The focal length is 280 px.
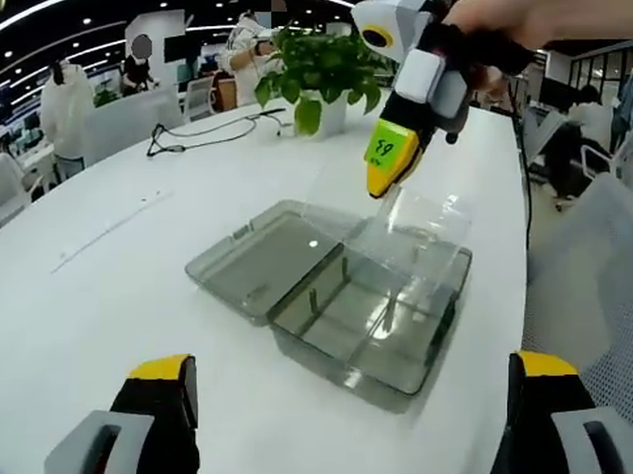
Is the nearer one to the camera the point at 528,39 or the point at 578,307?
the point at 528,39

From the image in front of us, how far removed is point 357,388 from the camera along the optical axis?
0.597 feet

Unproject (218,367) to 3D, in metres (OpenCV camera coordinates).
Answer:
(-0.083, 0.105, 0.198)

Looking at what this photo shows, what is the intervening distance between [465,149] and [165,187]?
2.359ft

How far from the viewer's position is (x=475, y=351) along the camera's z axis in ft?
0.635

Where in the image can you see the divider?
(420, 231)

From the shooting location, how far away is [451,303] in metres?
0.188

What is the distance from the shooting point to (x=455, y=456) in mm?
126

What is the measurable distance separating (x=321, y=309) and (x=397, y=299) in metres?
0.073

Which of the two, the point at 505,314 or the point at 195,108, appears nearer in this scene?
the point at 505,314

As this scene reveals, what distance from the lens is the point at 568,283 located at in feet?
0.672

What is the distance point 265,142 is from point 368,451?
0.680 m

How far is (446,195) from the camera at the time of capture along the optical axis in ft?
1.368

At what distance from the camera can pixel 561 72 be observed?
2.782m

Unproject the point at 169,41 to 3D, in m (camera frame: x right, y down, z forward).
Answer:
(-1.966, -2.446, 2.489)

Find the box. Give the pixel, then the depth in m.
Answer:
(358,322), 0.231 m

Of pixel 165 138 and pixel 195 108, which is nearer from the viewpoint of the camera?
pixel 165 138

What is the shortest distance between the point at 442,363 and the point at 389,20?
10.53 inches

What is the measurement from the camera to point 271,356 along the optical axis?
0.682 feet
